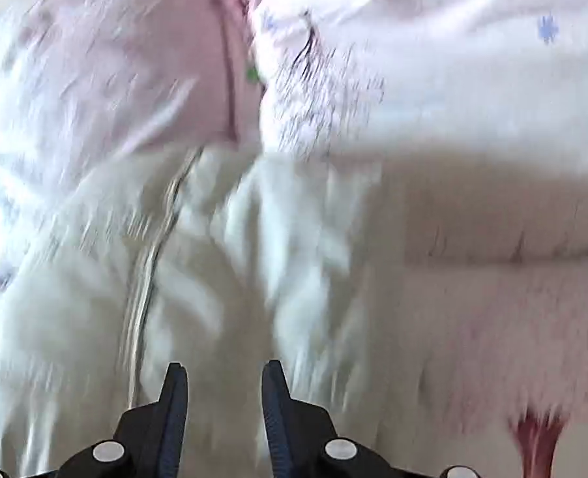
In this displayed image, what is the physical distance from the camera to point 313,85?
310 millimetres

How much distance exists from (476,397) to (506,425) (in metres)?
0.028

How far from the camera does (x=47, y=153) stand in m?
0.364

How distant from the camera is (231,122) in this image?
0.387 metres

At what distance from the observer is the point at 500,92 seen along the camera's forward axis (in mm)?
246

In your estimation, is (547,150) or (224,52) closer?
(547,150)

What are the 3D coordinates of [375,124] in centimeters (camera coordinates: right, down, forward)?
(6.4, -8.7, 29.6)

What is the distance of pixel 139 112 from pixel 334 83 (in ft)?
0.610

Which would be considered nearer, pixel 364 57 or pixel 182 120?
pixel 364 57

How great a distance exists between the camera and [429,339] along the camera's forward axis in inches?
10.36

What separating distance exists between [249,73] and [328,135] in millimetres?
120

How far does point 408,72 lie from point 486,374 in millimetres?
212

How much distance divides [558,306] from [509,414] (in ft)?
0.337

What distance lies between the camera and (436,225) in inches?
12.03

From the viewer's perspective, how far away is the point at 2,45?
0.345 m

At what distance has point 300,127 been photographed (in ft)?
1.083

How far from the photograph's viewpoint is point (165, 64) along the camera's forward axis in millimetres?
346

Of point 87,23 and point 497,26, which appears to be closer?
point 497,26

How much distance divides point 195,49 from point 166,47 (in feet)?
0.092

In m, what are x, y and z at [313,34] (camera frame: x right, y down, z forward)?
(0.021, -0.163, 0.293)

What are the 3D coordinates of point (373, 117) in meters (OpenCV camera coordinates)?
(0.063, -0.092, 0.294)
